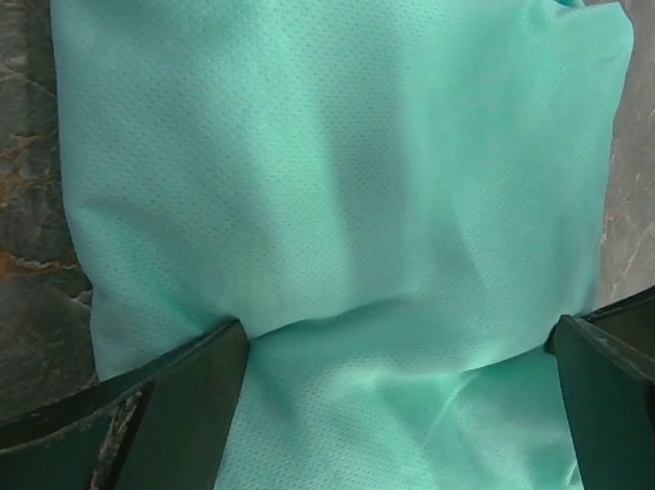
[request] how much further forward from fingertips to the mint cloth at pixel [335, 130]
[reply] 2.9 cm
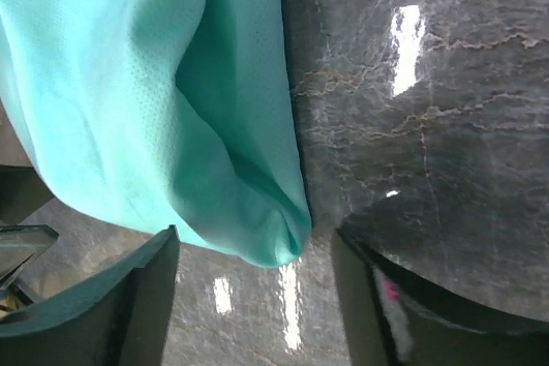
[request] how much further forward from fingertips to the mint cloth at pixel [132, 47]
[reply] 3.5 cm
